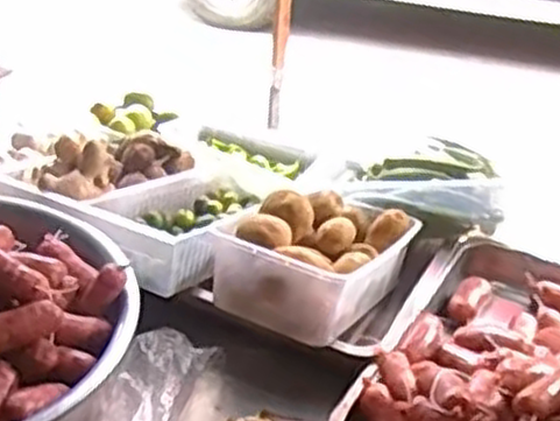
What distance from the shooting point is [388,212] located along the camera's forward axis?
95.3cm

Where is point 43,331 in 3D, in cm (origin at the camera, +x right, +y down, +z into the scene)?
(-19.0, 9.8, 66.6)

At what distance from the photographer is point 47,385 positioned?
0.648 meters

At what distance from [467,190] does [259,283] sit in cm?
28.5

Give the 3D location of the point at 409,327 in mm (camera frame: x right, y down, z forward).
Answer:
(122, 112, 848)

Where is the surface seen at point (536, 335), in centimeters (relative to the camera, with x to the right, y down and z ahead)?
(25.0, 12.2, 88.6)

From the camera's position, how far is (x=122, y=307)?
72.5 centimetres

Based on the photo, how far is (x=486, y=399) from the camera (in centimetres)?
71.2

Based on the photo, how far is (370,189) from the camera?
1.028 meters

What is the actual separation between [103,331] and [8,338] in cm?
8.6

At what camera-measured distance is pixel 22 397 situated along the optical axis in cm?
62.2

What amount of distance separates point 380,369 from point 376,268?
0.101 metres

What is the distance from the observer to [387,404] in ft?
2.477

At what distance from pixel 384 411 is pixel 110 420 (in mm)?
236

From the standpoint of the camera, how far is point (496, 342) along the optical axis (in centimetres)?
78.4

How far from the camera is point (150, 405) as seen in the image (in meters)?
0.708
